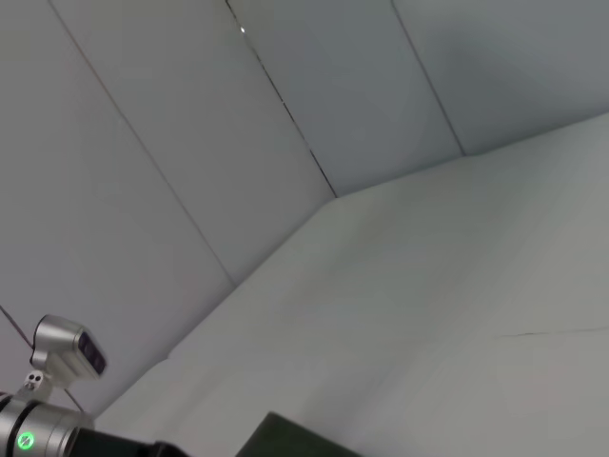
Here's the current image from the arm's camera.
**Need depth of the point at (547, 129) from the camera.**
1026 mm

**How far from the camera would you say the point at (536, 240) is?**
700 mm

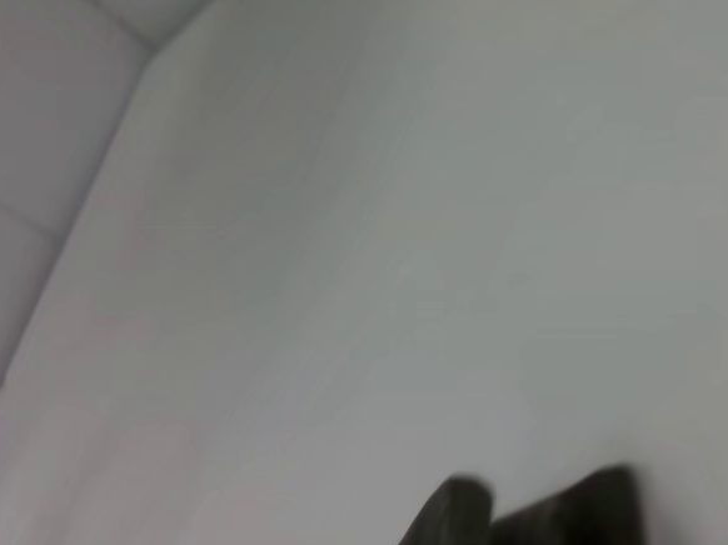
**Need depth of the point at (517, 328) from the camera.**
335 mm

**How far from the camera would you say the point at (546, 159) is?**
381 mm

